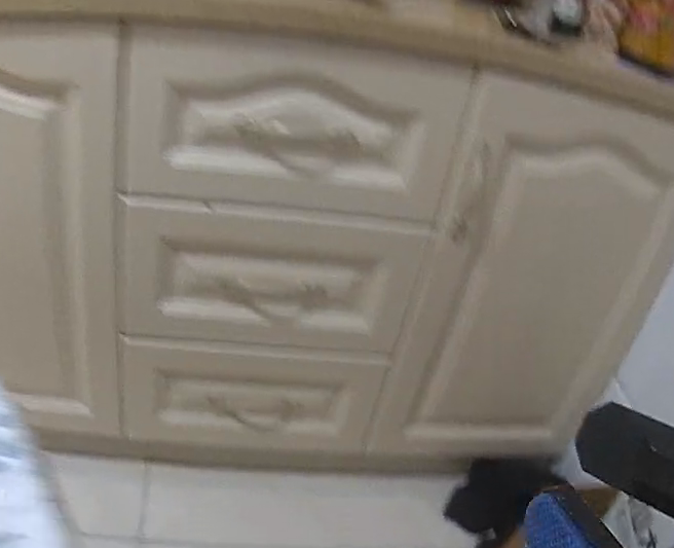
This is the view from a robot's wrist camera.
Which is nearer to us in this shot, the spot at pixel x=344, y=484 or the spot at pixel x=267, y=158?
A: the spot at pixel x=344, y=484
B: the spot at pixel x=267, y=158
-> B
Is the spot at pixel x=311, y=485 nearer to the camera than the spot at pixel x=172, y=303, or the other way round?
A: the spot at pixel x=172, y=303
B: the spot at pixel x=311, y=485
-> A
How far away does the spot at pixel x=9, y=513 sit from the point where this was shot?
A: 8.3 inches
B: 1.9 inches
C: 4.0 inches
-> A
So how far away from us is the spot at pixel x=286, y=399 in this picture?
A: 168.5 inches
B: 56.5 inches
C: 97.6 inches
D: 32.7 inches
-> D
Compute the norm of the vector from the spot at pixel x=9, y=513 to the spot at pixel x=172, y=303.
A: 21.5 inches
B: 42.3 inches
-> A
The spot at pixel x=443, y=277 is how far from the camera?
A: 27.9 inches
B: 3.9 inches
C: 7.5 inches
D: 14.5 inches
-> A
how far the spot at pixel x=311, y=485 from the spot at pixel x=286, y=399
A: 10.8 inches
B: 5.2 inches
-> A
